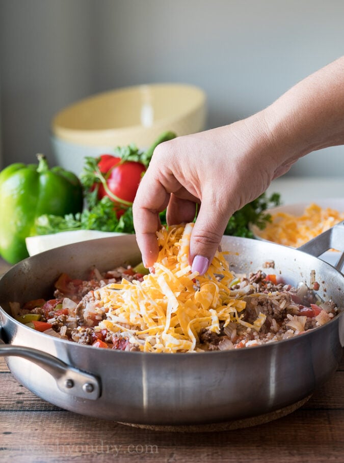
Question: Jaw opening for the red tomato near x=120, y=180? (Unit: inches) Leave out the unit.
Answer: 2.3

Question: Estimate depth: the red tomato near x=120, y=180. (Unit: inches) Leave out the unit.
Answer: 35.6

